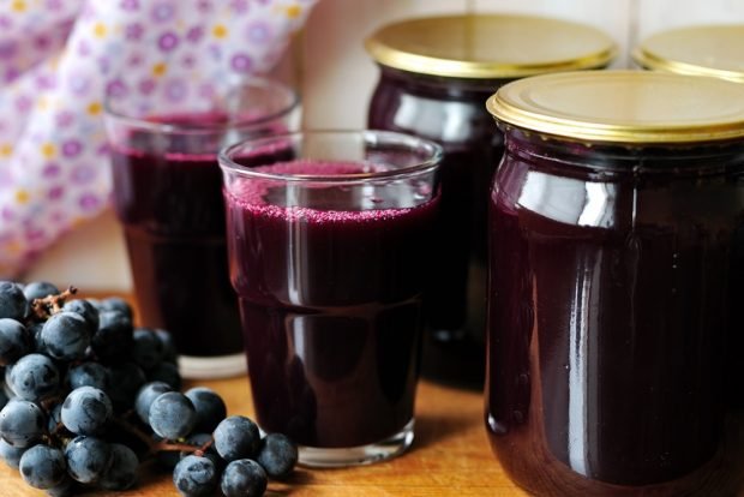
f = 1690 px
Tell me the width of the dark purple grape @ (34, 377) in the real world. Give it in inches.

0.7

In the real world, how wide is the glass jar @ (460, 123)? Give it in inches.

3.4

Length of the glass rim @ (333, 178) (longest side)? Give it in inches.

2.9

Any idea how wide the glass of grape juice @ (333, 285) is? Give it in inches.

2.5

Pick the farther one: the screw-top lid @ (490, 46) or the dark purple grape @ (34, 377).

screw-top lid

